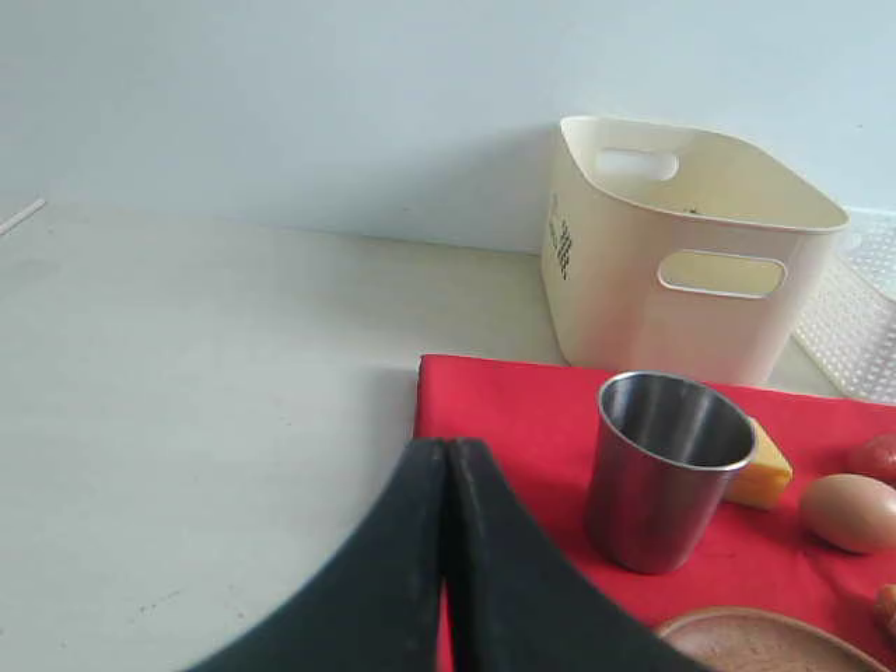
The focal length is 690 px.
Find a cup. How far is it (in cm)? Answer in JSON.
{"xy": [662, 471], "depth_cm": 31.2}
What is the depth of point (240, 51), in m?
0.610
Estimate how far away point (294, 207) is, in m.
0.685
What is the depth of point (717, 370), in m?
0.493
